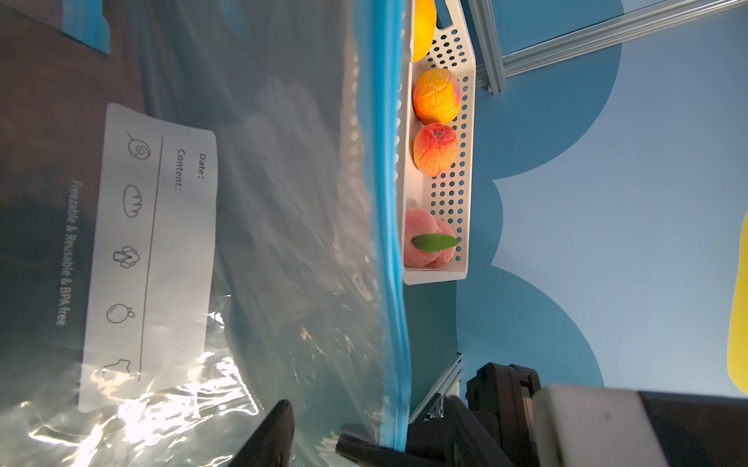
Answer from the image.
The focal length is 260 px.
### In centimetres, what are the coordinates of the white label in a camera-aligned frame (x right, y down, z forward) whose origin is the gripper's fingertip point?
-11.3, -4.2, 4.1

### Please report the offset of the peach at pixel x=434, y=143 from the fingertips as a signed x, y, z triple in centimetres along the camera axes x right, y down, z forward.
9.5, -19.7, 28.0

